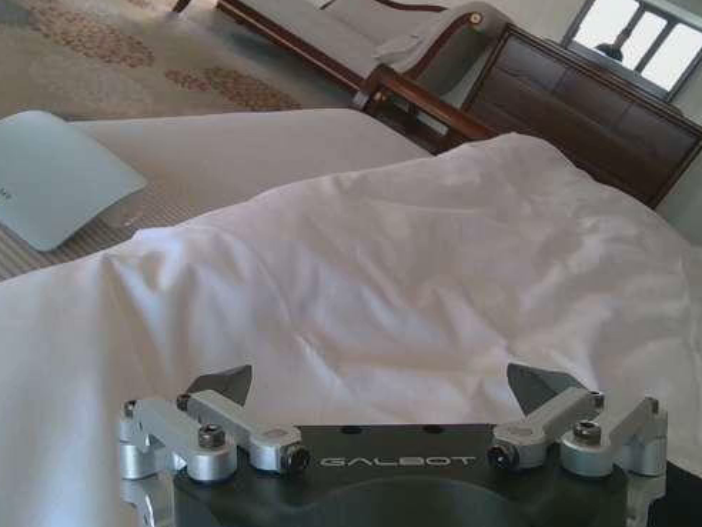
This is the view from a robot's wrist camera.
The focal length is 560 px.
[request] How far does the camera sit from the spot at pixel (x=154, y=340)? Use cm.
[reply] 31.6 cm
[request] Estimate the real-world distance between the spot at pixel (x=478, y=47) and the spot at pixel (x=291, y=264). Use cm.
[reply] 283.1 cm
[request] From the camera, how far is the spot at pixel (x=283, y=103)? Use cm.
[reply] 282.6 cm
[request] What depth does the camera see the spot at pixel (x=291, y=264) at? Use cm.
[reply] 41.7 cm
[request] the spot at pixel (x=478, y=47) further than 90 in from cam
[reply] yes
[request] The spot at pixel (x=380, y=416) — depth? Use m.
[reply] 0.384 m
